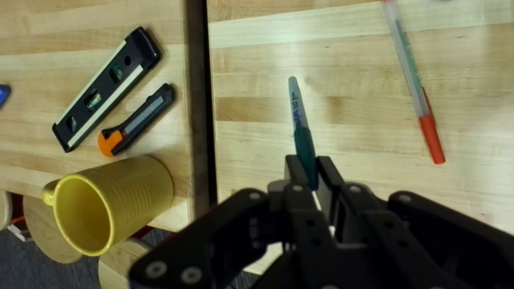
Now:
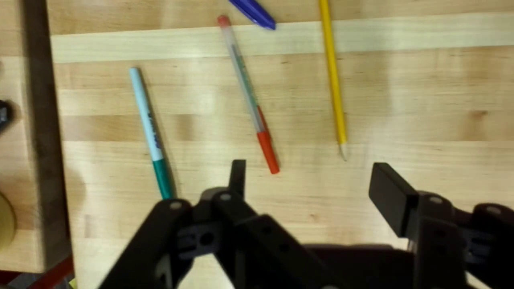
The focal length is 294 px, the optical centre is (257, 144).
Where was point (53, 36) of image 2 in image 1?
[210, 23]
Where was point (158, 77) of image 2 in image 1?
[308, 59]
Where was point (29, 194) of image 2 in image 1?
[186, 167]
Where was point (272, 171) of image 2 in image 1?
[435, 161]
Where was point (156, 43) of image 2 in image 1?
[309, 23]
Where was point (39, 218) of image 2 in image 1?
[192, 188]
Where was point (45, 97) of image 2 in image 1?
[199, 81]
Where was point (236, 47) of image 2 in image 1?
[400, 22]
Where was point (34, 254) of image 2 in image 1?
[187, 219]
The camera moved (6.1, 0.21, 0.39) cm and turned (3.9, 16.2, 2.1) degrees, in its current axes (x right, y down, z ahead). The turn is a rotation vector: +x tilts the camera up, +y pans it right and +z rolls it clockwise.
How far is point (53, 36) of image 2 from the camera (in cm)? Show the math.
In image 1: (210, 23)
Lens distortion: small
Corrected for the turn = (210, 23) rotated by (-3.9, -16.2, -2.1) degrees = (116, 39)
Shift in x = 116 - 53 = 63 px
Pixels from centre = 116 - 257 = -141 px
Depth = (focal length * move right - pixels from centre * move ahead) / shift = (294 * 6.1 - (-141) * 0.39) / 63 = (1793.4 - (-54.99)) / 63 = 1848.39 / 63 = 29.3 cm
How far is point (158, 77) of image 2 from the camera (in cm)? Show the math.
In image 1: (308, 59)
Lens distortion: small
Corrected for the turn = (308, 59) rotated by (-3.9, -16.2, -2.1) degrees = (221, 81)
Shift in x = 221 - 158 = 63 px
Pixels from centre = 221 - 257 = -36 px
Depth = (focal length * move right - pixels from centre * move ahead) / shift = (294 * 6.1 - (-36) * 0.39) / 63 = (1793.4 - (-14.04)) / 63 = 1807.44 / 63 = 28.7 cm
